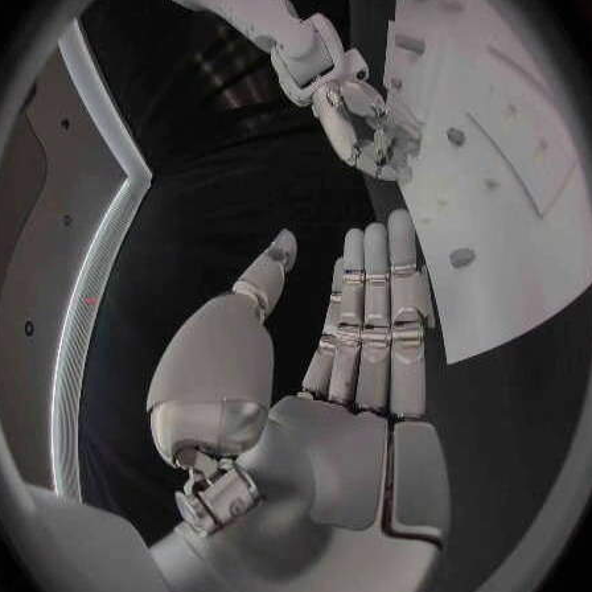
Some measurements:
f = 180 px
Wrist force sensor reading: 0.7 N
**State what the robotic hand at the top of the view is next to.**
The hand at the top is next to the white board with grey pieces on it.

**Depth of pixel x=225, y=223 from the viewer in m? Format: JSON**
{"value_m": 0.902}

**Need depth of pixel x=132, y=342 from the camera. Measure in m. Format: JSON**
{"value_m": 0.656}

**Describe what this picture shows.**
A round, fisheye-like view shows an open grey robotic hand in the foreground, a second robotic hand at the top by a white board with grey pieces, and a dark background with a bright strip on the left.

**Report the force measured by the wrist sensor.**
0.7 N

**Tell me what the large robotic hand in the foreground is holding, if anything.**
The foreground hand is open and isn't holding anything.

